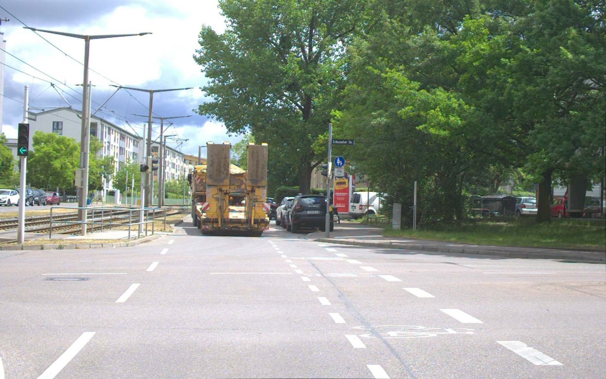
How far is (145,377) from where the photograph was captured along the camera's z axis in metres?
8.58

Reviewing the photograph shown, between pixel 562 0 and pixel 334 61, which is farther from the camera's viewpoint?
pixel 334 61

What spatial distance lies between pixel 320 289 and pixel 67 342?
676cm

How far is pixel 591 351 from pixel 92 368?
471 centimetres

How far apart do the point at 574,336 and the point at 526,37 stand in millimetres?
27796

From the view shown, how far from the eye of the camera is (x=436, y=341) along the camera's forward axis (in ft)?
35.8

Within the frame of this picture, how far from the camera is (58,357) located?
9.51 meters

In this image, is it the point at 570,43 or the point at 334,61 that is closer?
the point at 570,43

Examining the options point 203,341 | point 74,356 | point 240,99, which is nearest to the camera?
point 74,356

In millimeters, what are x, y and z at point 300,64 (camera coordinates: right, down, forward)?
(-8, -8324, 75170)

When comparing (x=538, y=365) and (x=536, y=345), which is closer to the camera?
(x=538, y=365)

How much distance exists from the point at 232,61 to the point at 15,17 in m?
51.9

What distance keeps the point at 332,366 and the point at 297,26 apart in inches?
2683

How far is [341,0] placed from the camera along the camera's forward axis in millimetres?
76721

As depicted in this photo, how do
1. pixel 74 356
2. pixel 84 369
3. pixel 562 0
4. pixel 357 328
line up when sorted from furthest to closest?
1. pixel 562 0
2. pixel 357 328
3. pixel 74 356
4. pixel 84 369

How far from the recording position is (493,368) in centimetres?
919

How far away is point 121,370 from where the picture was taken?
8873 mm

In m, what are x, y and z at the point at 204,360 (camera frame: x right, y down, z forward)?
(-0.84, 1.51, 9.41)

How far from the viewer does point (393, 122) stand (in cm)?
4019

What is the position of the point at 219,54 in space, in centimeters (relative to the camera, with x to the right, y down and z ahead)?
(-601, -960, 7978)

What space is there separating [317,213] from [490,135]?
10684 millimetres

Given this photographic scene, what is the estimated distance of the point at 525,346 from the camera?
34.6ft

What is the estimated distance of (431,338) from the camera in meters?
11.2
